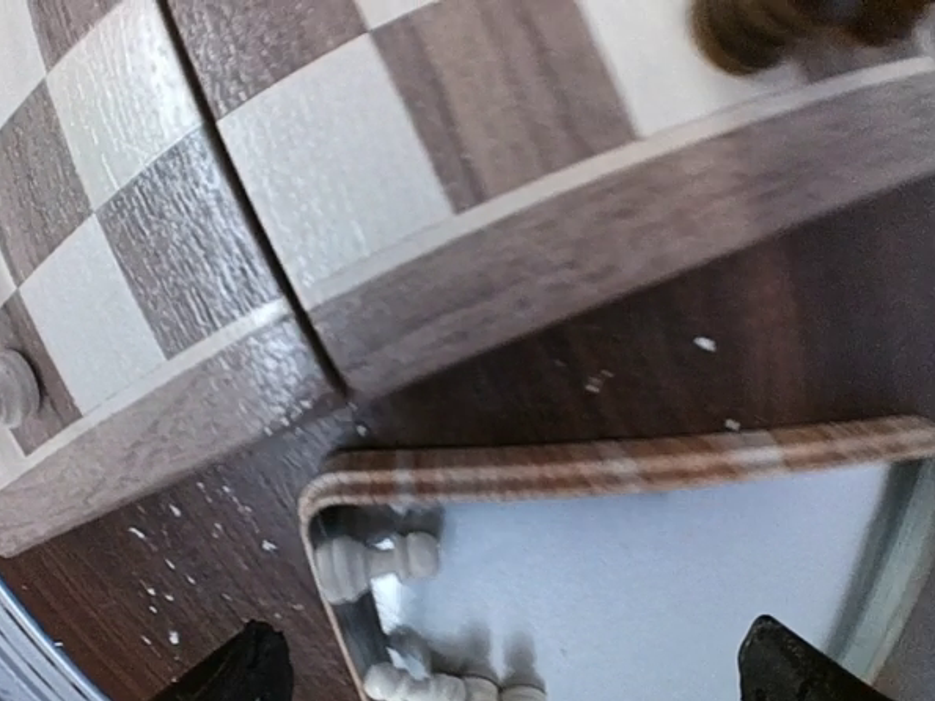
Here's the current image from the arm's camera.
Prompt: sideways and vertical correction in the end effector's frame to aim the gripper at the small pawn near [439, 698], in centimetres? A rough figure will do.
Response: left 2 cm; down 5 cm

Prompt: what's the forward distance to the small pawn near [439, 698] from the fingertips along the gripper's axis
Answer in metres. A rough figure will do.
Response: about 0.02 m

